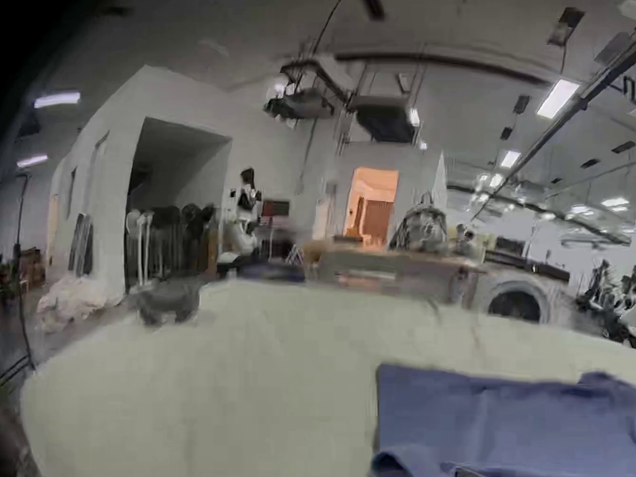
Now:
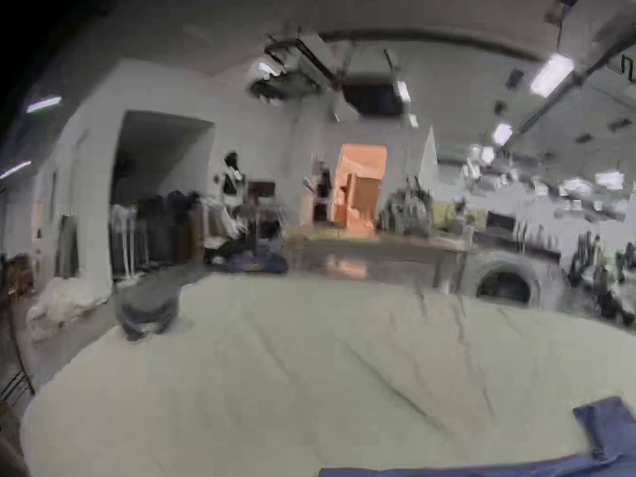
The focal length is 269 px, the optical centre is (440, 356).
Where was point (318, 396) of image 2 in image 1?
[333, 393]
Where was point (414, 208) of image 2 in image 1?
[428, 227]
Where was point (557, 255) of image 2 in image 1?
[565, 277]
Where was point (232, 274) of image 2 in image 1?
[250, 278]
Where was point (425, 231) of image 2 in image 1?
[438, 249]
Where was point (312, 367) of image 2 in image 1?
[328, 367]
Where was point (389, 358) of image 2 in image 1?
[404, 363]
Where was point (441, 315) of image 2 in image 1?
[456, 325]
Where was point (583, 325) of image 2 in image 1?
[594, 342]
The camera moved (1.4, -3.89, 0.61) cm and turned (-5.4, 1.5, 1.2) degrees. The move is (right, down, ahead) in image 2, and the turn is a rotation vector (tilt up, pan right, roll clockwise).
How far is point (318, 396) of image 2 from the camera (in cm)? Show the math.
Match in image 1: (333, 393)
Lens distortion: too large to triangulate
Depth by eye: about 38.6 cm
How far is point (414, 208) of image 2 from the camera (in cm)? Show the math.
Match in image 1: (428, 227)
Lens distortion: too large to triangulate
Depth by eye: about 123.2 cm
